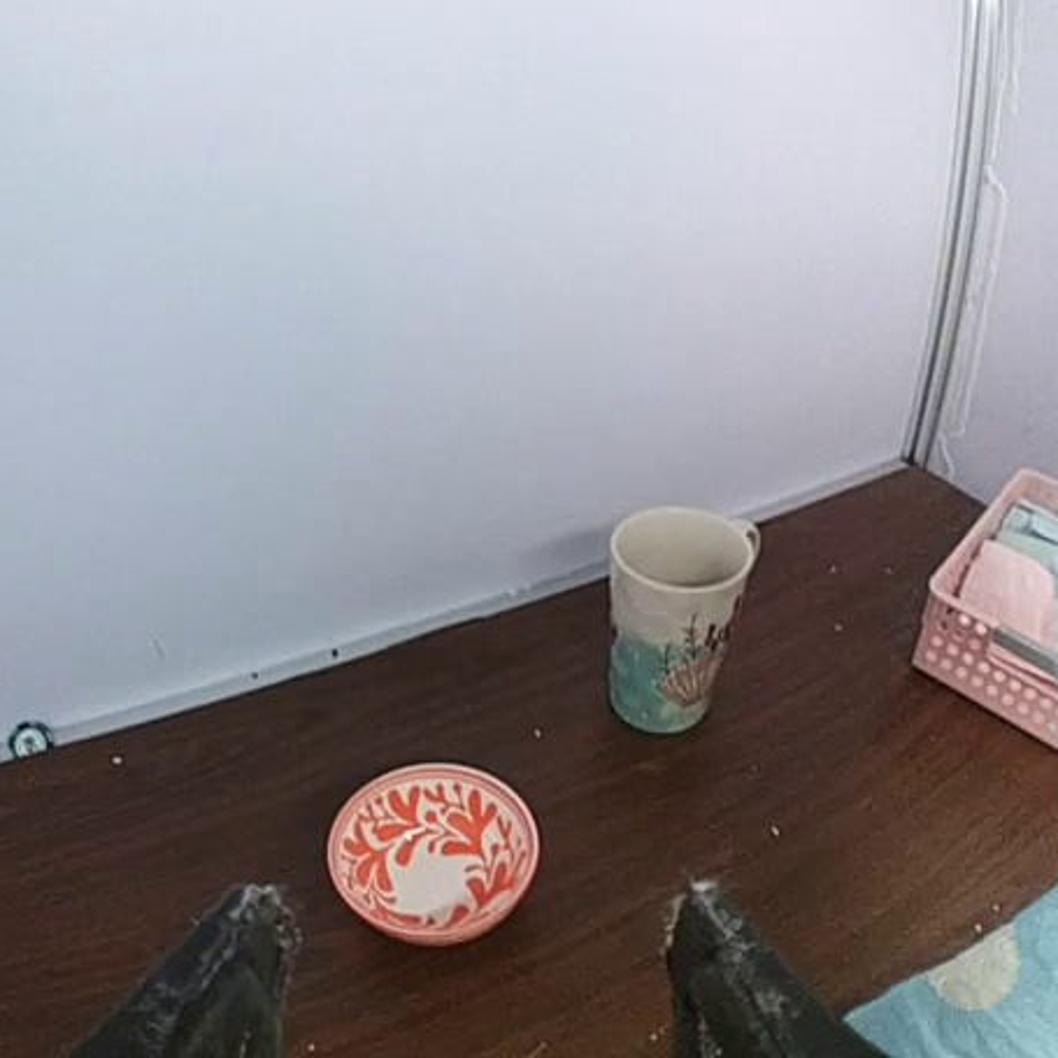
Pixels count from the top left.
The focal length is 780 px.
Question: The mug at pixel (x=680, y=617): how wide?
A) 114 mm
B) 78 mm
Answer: B)

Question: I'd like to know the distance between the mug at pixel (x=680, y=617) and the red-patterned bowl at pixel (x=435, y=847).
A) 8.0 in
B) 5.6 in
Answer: A)

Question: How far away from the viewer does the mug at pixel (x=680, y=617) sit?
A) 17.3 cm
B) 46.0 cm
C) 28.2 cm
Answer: B)

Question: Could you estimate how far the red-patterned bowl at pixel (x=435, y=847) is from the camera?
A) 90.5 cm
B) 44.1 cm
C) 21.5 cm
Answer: B)

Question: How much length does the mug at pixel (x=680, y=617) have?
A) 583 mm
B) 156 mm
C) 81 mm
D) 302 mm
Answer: B)

